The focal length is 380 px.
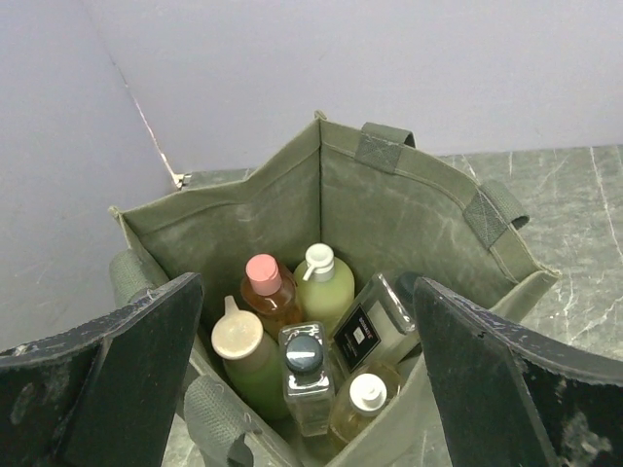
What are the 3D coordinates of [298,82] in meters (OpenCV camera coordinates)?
(-0.020, -0.248, 0.613)

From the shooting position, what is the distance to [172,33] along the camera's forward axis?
0.545 m

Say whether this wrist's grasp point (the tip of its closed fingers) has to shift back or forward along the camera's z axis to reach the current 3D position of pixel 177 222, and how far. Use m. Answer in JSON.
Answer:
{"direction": "forward", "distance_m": 0.171}

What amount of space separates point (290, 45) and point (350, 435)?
0.517 metres

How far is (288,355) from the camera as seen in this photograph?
13.24 inches

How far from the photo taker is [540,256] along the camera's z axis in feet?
1.916

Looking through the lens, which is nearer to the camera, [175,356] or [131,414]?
[131,414]

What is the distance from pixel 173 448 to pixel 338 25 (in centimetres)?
60.4

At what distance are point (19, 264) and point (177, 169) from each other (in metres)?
0.421

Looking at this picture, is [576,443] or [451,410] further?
[451,410]

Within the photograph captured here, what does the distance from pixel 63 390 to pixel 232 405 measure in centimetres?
14.9

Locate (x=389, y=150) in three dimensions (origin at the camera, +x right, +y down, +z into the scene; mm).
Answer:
(68, -74, 327)

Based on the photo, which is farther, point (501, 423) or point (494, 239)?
point (494, 239)

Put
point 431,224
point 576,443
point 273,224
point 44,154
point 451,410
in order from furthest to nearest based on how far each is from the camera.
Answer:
point 44,154, point 273,224, point 431,224, point 451,410, point 576,443

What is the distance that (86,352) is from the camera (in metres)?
0.076

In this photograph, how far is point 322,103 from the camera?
646 mm

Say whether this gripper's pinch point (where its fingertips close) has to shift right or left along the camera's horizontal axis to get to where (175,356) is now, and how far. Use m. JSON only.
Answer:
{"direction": "left", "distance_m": 0.044}

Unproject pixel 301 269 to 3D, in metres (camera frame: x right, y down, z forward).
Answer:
(-0.011, 0.040, 0.452)

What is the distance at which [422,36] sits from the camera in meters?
0.554

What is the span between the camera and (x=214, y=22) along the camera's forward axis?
535 mm

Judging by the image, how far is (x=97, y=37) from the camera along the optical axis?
53.4 centimetres

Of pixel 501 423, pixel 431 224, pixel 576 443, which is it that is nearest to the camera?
pixel 576 443

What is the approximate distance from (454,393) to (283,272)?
292 millimetres

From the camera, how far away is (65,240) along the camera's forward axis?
0.443 meters

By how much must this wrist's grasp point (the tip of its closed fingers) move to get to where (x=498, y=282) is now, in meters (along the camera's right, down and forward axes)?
(0.139, 0.016, 0.133)

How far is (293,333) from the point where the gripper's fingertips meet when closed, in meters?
0.227

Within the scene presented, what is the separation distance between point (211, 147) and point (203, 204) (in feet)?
1.430
